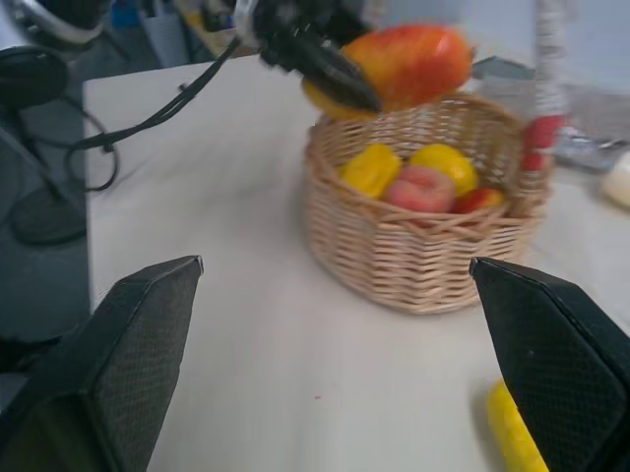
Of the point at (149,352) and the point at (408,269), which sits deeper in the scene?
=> point at (408,269)
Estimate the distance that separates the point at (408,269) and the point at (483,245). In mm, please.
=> 53
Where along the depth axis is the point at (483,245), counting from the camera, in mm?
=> 256
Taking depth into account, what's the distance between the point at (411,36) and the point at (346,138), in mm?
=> 150
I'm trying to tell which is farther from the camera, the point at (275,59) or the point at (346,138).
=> point at (346,138)
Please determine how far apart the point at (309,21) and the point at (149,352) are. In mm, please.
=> 231
